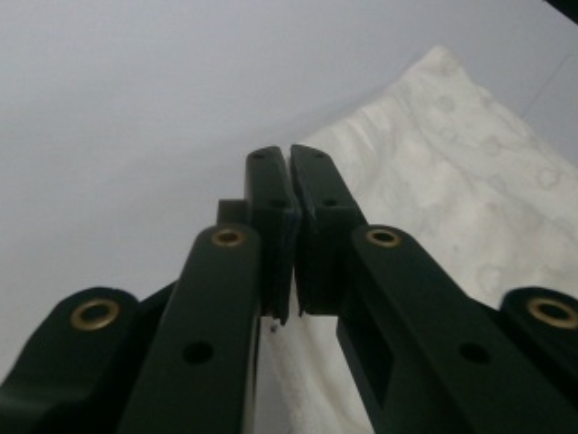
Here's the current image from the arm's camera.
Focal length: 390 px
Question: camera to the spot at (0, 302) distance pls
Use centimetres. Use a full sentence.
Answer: The spot at (0, 302) is at a depth of 13.9 centimeters.

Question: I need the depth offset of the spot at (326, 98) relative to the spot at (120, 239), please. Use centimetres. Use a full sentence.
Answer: The offset in depth of the spot at (326, 98) relative to the spot at (120, 239) is 8.0 centimeters.

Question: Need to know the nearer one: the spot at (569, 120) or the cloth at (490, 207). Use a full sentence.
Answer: Of the spot at (569, 120) and the cloth at (490, 207), the lower depth value goes to the cloth at (490, 207).

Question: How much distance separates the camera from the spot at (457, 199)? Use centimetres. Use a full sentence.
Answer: The picture puts the spot at (457, 199) at a depth of 23.8 centimeters.

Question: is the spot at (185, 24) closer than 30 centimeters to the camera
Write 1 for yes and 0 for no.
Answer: 1

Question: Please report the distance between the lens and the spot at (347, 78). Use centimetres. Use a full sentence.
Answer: From the viewpoint of this photo, the spot at (347, 78) is 26.0 centimeters away.

